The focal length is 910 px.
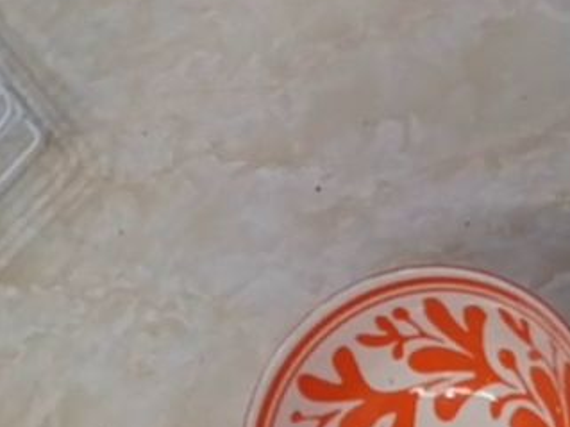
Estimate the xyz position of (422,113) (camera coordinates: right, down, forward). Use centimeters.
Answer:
(5.9, -4.3, 38.5)

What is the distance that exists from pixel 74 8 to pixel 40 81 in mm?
51

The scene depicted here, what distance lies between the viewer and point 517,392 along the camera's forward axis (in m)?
0.293

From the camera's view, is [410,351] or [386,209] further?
[386,209]

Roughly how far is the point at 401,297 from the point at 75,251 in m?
0.198

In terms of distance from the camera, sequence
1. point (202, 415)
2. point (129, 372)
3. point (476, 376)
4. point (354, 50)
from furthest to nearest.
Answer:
point (354, 50) > point (129, 372) > point (202, 415) > point (476, 376)

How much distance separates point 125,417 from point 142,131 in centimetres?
14.6

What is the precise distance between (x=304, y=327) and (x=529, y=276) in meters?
0.093

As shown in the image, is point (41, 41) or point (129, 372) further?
point (41, 41)

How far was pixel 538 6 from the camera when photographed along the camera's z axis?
1.262 feet

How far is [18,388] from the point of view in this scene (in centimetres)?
41.3

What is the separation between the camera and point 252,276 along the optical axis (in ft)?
1.265

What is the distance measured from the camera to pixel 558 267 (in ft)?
1.078

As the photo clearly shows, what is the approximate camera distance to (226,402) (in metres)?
0.363

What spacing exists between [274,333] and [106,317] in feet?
0.287

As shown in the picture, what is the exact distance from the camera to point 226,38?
45.7 centimetres

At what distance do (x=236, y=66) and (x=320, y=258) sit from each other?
12.0 cm

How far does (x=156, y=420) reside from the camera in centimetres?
37.4

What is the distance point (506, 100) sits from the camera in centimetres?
37.0

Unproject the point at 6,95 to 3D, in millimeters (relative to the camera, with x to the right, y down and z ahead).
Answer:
(-157, -66, 500)

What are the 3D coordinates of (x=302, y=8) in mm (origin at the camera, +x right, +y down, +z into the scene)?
(9, -101, 443)

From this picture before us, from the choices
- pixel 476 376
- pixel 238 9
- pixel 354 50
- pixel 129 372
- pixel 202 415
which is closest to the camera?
pixel 476 376

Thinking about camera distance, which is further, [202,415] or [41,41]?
[41,41]
